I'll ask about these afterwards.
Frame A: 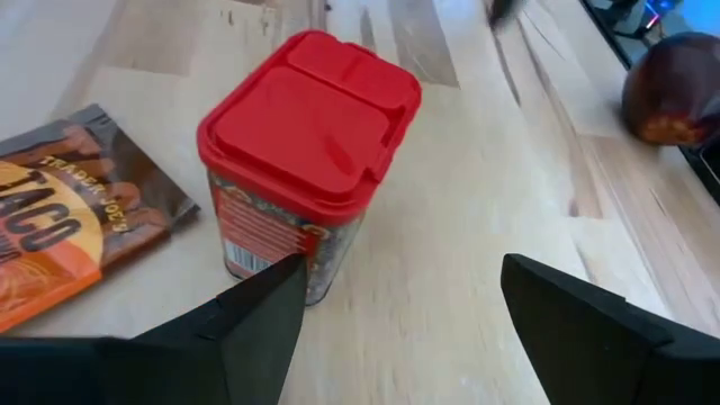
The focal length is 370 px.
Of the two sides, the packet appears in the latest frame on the left.
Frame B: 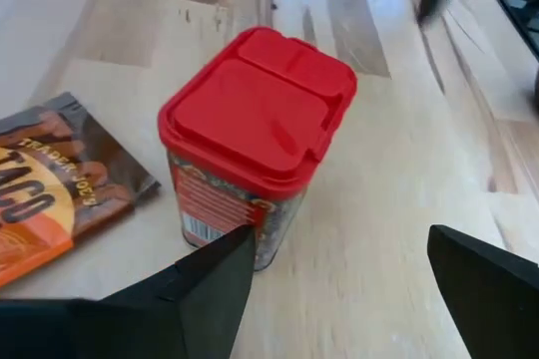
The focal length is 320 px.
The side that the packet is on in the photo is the left.
